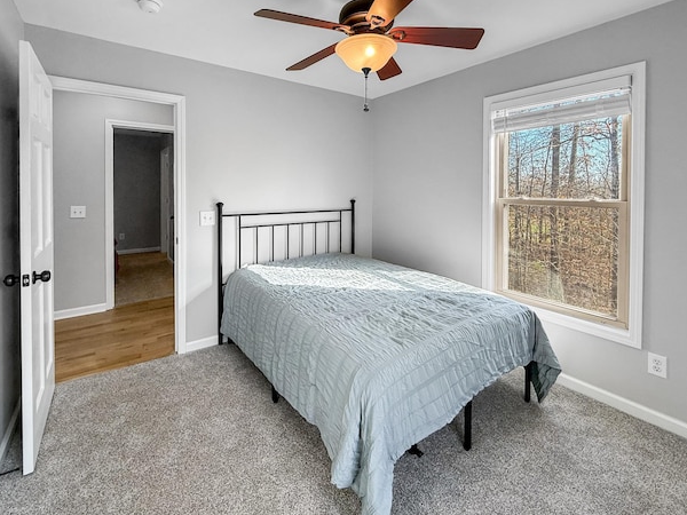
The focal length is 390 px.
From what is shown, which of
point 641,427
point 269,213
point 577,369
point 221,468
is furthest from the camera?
point 269,213

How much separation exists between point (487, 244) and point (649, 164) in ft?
3.84

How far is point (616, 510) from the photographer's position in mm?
1694

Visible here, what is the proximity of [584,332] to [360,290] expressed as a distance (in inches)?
60.5

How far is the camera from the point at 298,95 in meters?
3.64

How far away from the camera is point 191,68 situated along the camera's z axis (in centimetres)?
304

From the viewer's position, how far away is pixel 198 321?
3289mm

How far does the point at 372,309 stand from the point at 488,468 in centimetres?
96

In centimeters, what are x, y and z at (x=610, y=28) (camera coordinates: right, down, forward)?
(161, -139, 236)

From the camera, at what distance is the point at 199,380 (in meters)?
2.78

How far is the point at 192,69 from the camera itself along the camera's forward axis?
3044 mm

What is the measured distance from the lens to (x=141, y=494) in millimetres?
1731

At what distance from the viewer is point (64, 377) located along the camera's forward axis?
2.79m

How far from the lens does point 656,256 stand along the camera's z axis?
229 centimetres

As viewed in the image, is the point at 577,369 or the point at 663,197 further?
the point at 577,369

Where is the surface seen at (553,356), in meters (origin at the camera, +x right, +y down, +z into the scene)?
(1.24, 0.59, 2.34)

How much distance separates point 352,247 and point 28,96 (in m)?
3.00

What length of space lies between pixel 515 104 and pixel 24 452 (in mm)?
3548

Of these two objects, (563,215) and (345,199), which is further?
(345,199)

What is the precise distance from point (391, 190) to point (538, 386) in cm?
230

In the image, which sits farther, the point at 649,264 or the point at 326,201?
the point at 326,201

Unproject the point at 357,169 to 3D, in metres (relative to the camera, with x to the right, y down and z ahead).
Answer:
(0.15, -0.94, 4.18)

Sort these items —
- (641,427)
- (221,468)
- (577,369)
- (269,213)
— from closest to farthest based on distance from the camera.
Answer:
(221,468)
(641,427)
(577,369)
(269,213)
